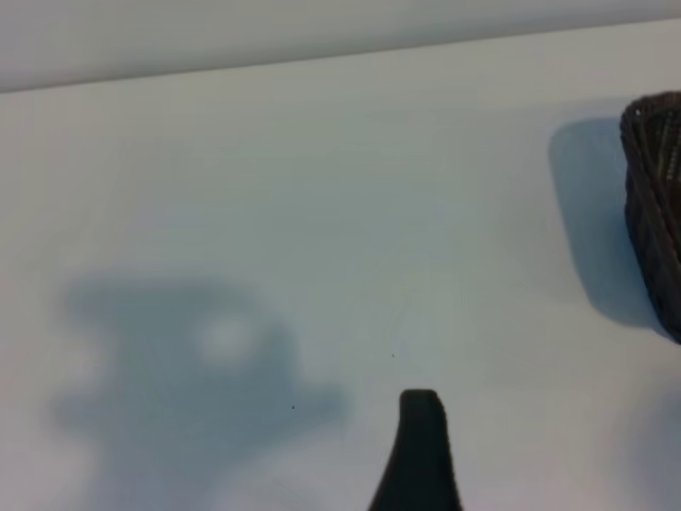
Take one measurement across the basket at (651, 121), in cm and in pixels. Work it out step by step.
Real size ≈ 16.9 cm
Edges: (650, 96), (650, 298)
Apparent size = 298 - 96 = 202 px
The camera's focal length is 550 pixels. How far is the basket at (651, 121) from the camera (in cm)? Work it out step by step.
Depth = focal length · real size / apparent size = 550 · 16.9 / 202 = 46.0 cm
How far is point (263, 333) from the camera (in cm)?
45.5
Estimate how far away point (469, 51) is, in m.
0.582
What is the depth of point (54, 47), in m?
0.582
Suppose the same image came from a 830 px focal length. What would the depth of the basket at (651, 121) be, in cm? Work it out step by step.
Depth = focal length · real size / apparent size = 830 · 16.9 / 202 = 69.4 cm
